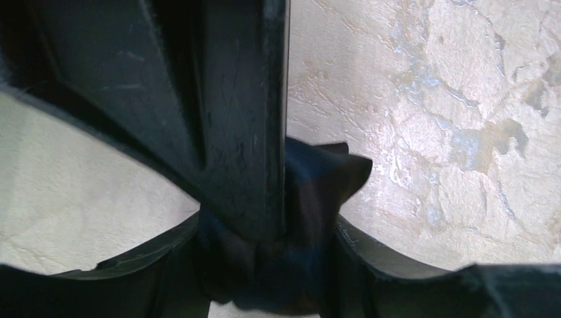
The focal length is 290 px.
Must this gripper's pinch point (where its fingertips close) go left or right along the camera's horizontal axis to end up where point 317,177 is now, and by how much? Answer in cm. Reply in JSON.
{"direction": "right", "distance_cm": 1.9}

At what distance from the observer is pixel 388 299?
0.171 ft

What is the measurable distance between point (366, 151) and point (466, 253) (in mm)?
81

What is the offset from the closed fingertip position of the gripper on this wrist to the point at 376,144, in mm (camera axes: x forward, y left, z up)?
(14, -59, 33)

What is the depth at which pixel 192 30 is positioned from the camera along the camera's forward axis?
6.1cm

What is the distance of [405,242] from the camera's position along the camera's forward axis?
0.16 metres

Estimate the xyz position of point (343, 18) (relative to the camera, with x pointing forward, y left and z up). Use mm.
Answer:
(167, -35, 83)

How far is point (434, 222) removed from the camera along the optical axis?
6.31 inches

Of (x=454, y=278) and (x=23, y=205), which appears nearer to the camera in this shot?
(x=454, y=278)

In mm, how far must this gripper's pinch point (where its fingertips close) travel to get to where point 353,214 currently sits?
47

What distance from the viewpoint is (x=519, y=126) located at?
16.8cm

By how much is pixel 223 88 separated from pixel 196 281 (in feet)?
0.24

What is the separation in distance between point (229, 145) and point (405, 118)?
0.12 m

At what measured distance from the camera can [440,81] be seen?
167 millimetres

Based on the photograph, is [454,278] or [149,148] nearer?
[454,278]

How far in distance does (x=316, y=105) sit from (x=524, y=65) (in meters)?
0.13

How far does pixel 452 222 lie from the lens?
161mm

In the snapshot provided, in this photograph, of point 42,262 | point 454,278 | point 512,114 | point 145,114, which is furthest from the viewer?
point 512,114

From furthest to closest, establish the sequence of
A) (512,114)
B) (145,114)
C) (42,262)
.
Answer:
(512,114) > (42,262) > (145,114)

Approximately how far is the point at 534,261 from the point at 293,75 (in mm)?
174

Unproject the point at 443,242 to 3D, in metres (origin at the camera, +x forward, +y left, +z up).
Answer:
(0.160, -0.090, -0.046)

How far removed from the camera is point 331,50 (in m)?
0.17

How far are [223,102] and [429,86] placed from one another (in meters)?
0.14

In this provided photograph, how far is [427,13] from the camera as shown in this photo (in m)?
0.17

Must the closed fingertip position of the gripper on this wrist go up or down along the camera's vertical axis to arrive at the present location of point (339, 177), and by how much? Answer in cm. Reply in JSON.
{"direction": "up", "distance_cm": 1.8}

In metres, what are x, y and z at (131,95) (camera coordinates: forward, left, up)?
(0.070, 0.037, 0.016)
